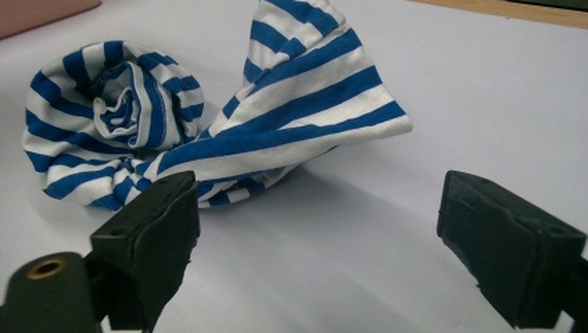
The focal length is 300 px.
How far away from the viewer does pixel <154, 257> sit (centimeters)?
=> Roughly 6.6 cm from the viewpoint.
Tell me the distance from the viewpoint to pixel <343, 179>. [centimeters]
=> Depth: 17.0 cm.
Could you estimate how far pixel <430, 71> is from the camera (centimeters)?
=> Roughly 23.7 cm from the viewpoint.
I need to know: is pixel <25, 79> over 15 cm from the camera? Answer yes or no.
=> Yes.
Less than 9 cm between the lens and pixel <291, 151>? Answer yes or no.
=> No.
